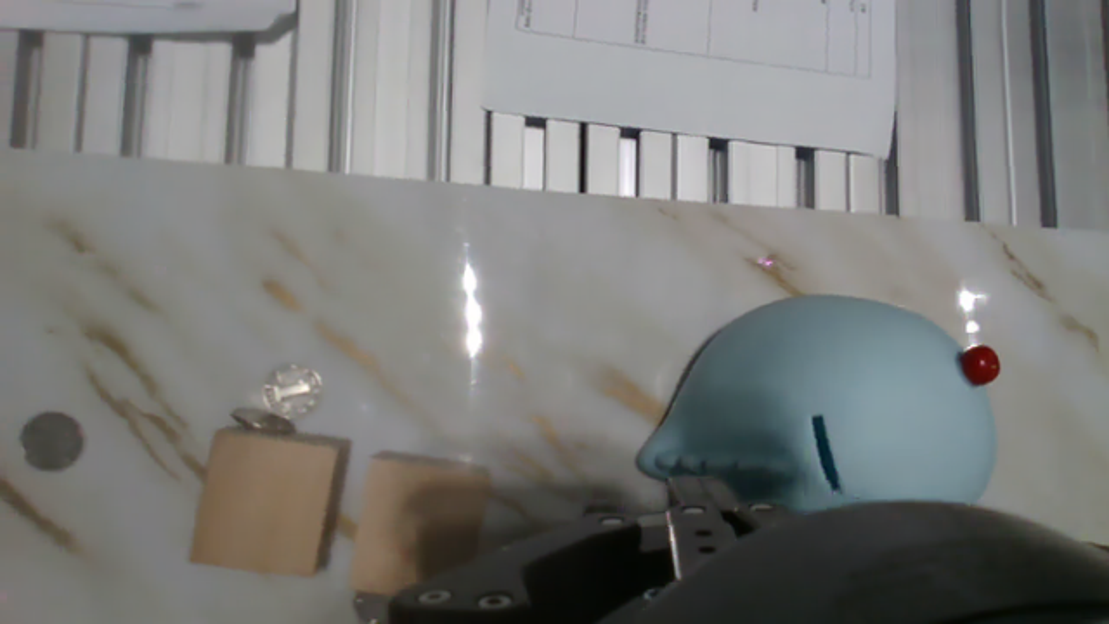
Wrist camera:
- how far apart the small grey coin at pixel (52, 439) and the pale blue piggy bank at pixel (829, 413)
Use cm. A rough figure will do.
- Roughly 32 centimetres.
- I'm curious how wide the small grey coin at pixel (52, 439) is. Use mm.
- Roughly 25 millimetres.
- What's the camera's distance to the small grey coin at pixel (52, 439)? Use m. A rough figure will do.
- Roughly 0.34 metres.
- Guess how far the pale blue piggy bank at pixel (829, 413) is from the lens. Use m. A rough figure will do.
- Roughly 0.28 metres.
